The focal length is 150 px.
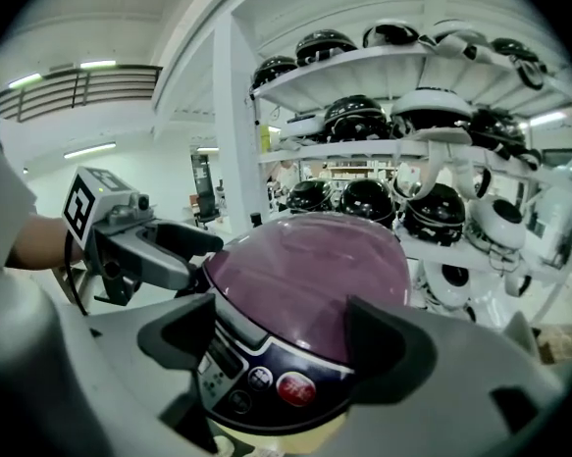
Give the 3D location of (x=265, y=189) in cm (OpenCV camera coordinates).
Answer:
(-14.2, -26.7, 99.2)

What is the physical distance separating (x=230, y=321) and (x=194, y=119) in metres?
3.66

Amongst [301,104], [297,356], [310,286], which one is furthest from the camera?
[301,104]

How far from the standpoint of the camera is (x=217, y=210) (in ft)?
12.91

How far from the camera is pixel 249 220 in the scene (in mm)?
989

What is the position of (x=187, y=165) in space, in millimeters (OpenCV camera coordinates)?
(-2715, -1739, 3429)

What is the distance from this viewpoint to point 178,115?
6.587 ft

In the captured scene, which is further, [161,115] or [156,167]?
[156,167]

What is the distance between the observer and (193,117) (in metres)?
2.26

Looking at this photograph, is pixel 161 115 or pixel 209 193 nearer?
pixel 161 115

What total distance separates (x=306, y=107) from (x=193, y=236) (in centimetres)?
129.1

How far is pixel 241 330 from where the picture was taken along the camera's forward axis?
10.0cm

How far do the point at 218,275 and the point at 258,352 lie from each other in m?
0.10

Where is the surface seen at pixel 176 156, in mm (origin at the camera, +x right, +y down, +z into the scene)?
(-2914, -1897, 3116)

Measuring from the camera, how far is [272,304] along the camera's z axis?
11.4 cm

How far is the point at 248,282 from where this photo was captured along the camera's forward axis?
0.14 metres

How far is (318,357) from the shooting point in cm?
7.7

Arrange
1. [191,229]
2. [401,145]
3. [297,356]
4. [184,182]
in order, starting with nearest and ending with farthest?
[297,356] < [191,229] < [401,145] < [184,182]

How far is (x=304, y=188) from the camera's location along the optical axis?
0.99 meters

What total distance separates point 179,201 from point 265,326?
14.803ft

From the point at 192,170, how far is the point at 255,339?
186.44 inches

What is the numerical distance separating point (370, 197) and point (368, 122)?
0.35 meters

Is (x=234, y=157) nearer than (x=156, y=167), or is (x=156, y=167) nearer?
(x=234, y=157)
